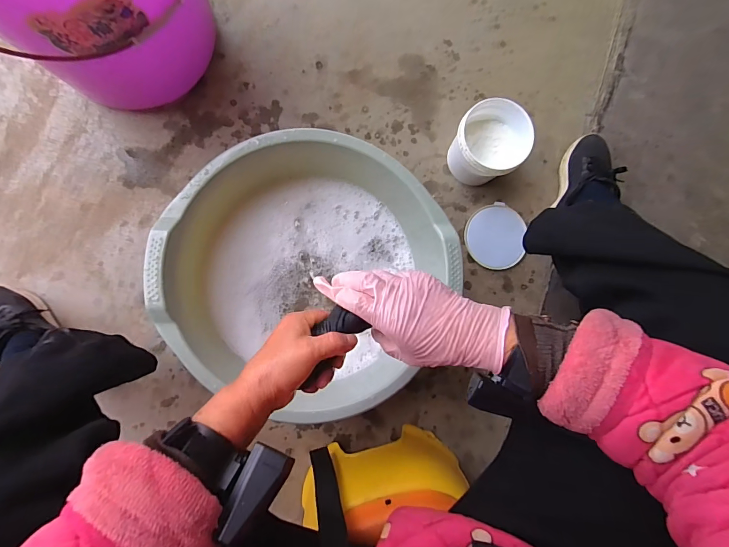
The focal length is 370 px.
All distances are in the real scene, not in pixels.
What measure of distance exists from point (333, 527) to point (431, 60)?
0.829 m

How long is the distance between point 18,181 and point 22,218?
0.228 ft

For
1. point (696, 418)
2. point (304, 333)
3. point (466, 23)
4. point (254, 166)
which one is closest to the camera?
point (696, 418)

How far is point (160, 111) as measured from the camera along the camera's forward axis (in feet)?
2.306

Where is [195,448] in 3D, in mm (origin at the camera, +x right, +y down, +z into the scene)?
(-127, 132, 276)

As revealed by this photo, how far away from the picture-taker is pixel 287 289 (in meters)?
0.626

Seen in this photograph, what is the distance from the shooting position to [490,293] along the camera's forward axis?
0.731m

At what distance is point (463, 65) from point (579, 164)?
312mm

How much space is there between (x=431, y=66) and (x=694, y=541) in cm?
80.3

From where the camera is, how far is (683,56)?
832 millimetres

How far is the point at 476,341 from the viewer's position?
1.066 feet

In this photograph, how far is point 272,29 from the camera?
2.409 feet

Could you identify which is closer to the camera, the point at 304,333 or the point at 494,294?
the point at 304,333

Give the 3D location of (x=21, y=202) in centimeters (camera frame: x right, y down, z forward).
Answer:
(-61.8, -12.8, 66.4)

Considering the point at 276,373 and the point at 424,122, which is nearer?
the point at 276,373

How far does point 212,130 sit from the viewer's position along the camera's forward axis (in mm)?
705

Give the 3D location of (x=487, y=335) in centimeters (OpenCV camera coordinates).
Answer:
(10.9, 5.5, 32.4)

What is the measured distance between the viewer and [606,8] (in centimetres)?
81.5

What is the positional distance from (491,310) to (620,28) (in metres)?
0.875

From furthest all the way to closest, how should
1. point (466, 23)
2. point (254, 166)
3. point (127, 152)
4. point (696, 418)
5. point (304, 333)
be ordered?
point (466, 23), point (127, 152), point (254, 166), point (304, 333), point (696, 418)

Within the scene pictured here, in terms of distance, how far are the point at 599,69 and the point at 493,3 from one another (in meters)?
0.272

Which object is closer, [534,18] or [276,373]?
[276,373]

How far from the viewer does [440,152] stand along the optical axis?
2.442ft
